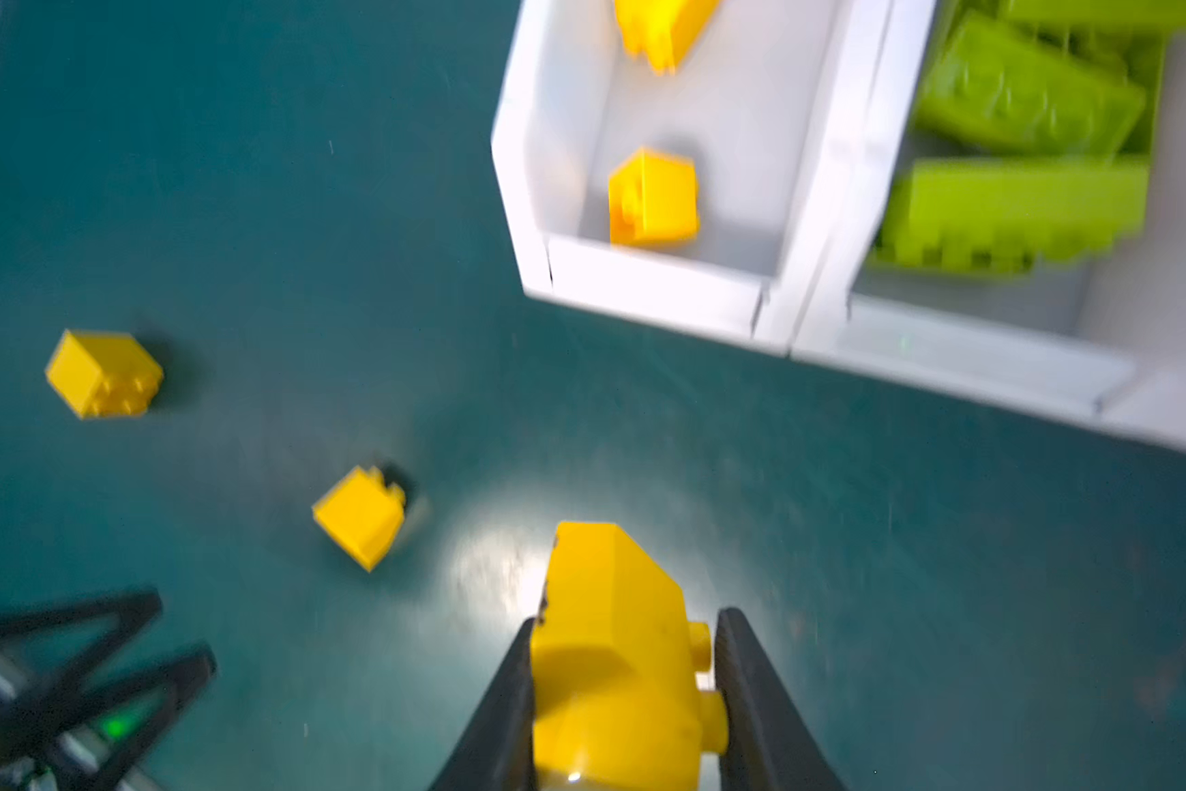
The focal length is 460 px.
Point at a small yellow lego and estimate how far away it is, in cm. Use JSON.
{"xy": [102, 373], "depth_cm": 27.0}
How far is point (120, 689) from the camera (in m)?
0.171
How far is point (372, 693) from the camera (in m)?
0.266
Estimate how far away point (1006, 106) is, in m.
0.165
